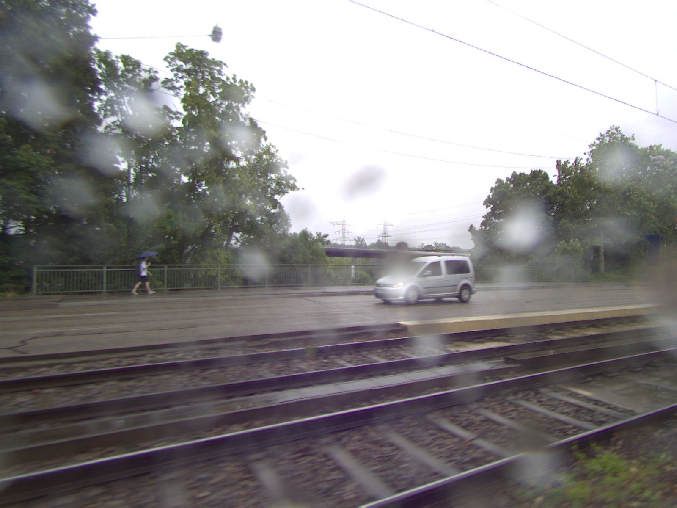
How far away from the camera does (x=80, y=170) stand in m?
18.3

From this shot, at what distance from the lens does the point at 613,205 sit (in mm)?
39403

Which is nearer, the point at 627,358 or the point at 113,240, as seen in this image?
the point at 627,358

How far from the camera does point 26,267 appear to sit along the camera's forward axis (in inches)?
725

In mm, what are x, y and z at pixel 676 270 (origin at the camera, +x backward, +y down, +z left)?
(-45674, 1832, -38467)

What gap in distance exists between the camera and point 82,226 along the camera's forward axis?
18.8 m

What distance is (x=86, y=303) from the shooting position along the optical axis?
1519 cm

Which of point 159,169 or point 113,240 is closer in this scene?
point 113,240

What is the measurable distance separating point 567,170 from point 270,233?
104 ft

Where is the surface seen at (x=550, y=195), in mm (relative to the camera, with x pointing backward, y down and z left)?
(-39407, -5380, -20507)

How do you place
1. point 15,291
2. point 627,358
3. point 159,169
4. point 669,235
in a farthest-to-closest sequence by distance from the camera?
point 669,235, point 159,169, point 15,291, point 627,358

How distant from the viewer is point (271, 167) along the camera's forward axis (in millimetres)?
26511

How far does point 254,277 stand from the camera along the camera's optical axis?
25.9 meters

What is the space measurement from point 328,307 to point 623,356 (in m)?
8.02

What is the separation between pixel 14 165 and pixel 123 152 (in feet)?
13.7

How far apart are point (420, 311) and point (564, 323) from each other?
3.77m

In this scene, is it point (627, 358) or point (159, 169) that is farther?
point (159, 169)

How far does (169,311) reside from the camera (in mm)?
12008

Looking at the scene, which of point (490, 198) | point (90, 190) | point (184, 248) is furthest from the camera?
point (490, 198)

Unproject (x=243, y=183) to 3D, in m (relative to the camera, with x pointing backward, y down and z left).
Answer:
(-27.80, -4.47, 6.22)

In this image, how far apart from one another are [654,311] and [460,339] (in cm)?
874

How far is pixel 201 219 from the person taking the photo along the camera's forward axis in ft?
80.8

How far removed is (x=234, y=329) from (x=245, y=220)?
724 inches
